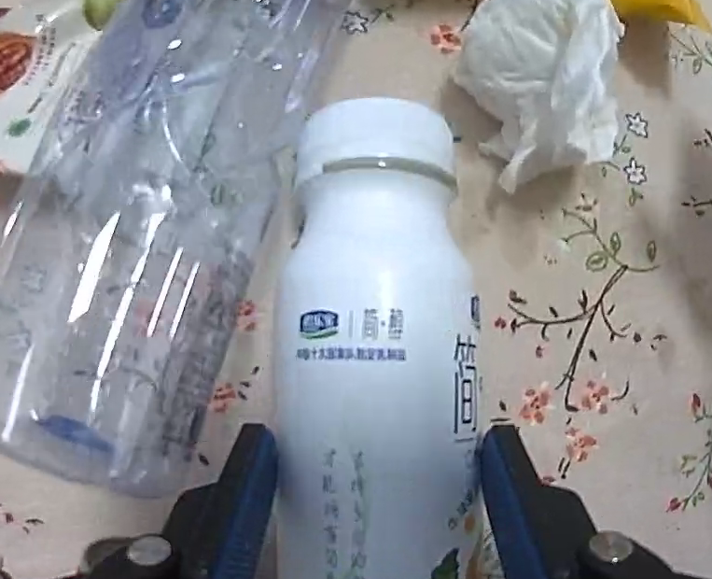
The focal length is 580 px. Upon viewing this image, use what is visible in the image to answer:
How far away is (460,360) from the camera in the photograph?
117 mm

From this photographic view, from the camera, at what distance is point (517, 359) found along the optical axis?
0.525ft

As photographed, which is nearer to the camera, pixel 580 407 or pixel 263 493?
pixel 263 493

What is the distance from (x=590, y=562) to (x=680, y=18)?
16.2cm

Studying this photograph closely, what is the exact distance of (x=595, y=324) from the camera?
0.163 metres

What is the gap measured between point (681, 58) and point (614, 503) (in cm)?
16.3

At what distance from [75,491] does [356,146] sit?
0.405 feet

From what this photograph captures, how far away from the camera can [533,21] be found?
0.125 metres

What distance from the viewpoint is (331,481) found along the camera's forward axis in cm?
10.8

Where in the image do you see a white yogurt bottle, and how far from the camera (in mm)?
(374, 364), 110 mm

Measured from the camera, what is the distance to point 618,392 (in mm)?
161

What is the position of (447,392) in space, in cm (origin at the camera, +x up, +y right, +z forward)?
(-2.1, 1.8, 11.3)

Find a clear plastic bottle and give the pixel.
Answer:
[160,159]

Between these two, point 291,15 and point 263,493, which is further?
point 291,15

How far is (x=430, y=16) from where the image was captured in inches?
6.78

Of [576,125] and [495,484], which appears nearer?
[495,484]

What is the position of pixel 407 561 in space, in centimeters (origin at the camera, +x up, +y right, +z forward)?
(-5.4, 1.0, 10.4)

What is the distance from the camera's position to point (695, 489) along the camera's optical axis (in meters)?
0.159
